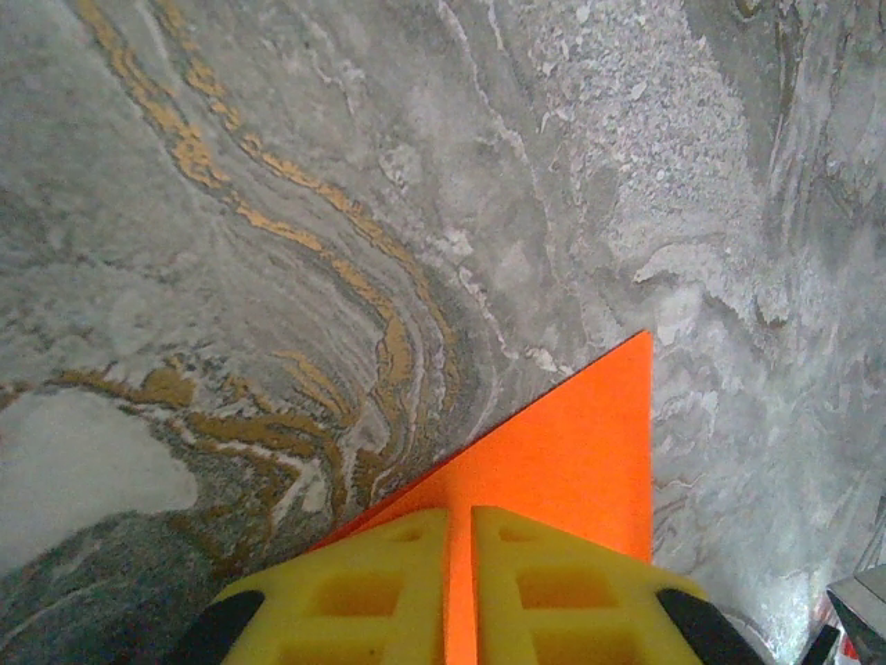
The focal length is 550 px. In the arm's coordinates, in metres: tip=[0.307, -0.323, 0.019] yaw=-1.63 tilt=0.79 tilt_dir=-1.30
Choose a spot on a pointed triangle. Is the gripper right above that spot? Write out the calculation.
Pointed triangle: pixel (568, 464)
Spot straight below the gripper: (443, 529)
Error right in the picture ≈ 0.036 m
Error up in the picture ≈ 0.000 m
Picture right, in the arm's axes = (cos(yaw), sin(yaw)) = (cos(-1.63), sin(-1.63)) = (-0.059, -0.998)
Picture up, in the arm's axes = (-sin(yaw), cos(yaw)) = (0.998, -0.059)
Move = error right × picture right + error up × picture up = 0.036 × (-0.059, -0.998) + 0.000 × (0.998, -0.059) = (-0.002, -0.036) m
Target = tip + move = (0.307, -0.323) + (-0.002, -0.036) = (0.305, -0.359) m
Length of the move = √((-0.002)² + (-0.036)²) = 0.036 m
Lined up (within 0.02 m)? 0.036 ≥ 0.02, so no
